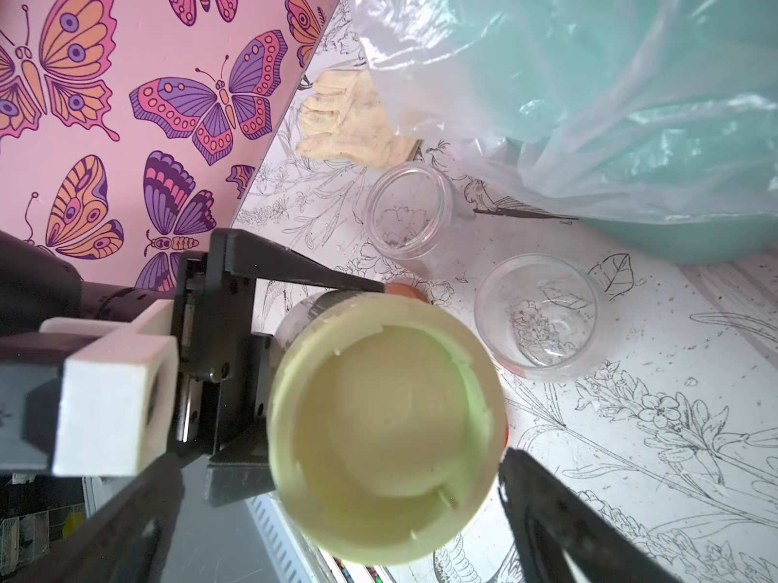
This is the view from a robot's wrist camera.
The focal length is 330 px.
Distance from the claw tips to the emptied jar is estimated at 22 cm.
